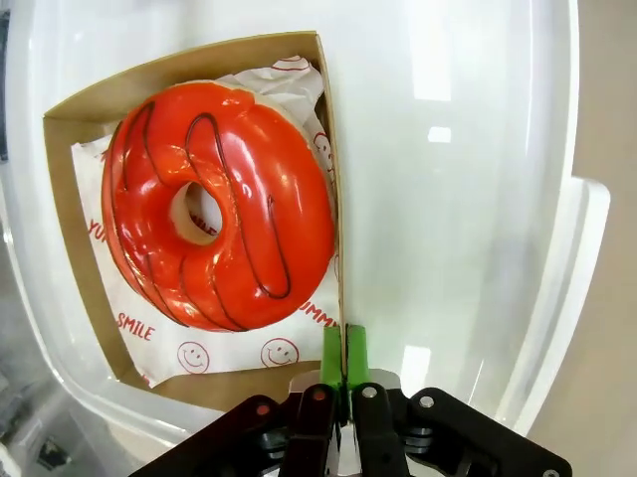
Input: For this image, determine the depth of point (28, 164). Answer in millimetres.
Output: Around 170 mm.
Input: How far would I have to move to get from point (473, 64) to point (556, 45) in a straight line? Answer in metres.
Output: Around 0.032 m.
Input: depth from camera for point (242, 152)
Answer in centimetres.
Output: Around 10.1 cm.
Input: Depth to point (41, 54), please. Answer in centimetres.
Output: Around 14.6 cm.
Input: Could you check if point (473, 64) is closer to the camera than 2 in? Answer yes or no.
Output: No.
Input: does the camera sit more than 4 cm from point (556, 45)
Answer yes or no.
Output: Yes.
